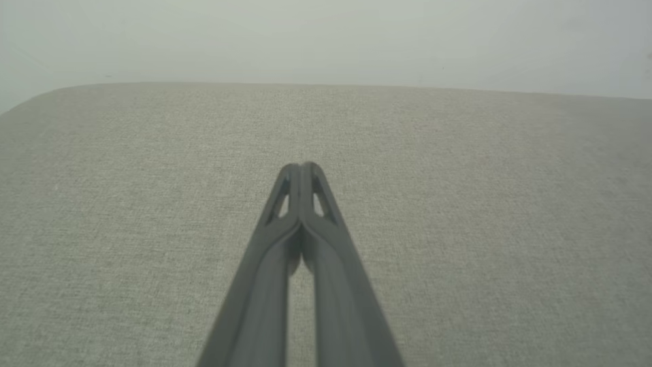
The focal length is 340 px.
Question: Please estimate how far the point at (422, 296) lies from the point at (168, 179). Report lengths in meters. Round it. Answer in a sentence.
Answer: The actual distance between the point at (422, 296) and the point at (168, 179) is close to 0.22 m.

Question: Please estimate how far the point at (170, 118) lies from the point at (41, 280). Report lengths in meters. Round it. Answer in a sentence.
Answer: The actual distance between the point at (170, 118) and the point at (41, 280) is close to 0.21 m.

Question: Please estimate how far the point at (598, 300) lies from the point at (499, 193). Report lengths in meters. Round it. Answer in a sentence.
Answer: The actual distance between the point at (598, 300) and the point at (499, 193) is close to 0.10 m.

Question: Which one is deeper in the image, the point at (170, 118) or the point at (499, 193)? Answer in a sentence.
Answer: In this photo, of the point at (499, 193) and the point at (170, 118), the more distant one is the point at (170, 118).

